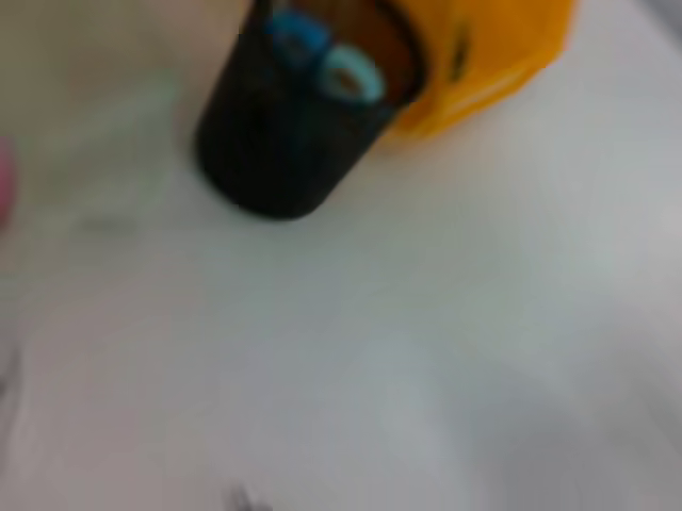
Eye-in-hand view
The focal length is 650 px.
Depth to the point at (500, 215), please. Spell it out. four hundred twenty-five millimetres
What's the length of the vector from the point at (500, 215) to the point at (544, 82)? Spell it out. one hundred fifty-six millimetres
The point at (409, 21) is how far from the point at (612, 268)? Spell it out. two hundred forty-nine millimetres
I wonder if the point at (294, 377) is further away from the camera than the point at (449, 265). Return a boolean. false
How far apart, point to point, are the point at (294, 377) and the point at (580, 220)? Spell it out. two hundred fifty-nine millimetres
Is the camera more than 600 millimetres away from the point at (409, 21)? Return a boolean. false
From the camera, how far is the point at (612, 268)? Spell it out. four hundred fifty-two millimetres
